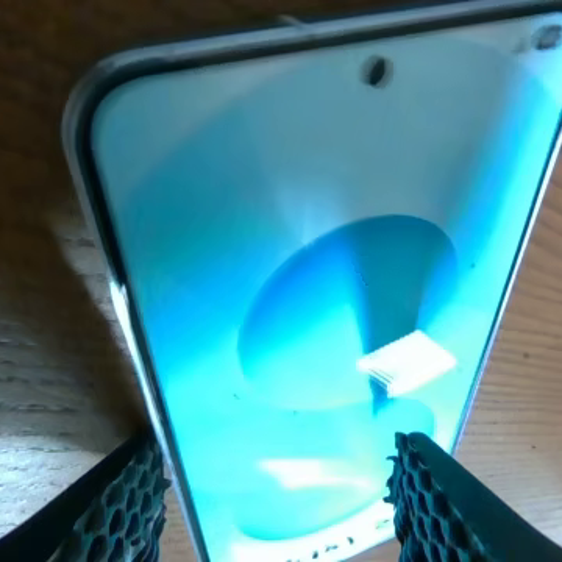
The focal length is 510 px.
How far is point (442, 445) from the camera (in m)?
0.132
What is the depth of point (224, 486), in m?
0.104
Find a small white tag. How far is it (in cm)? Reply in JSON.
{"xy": [412, 359], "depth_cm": 10.2}
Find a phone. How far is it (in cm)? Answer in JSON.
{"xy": [311, 158], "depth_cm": 6.6}
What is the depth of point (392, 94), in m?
0.065
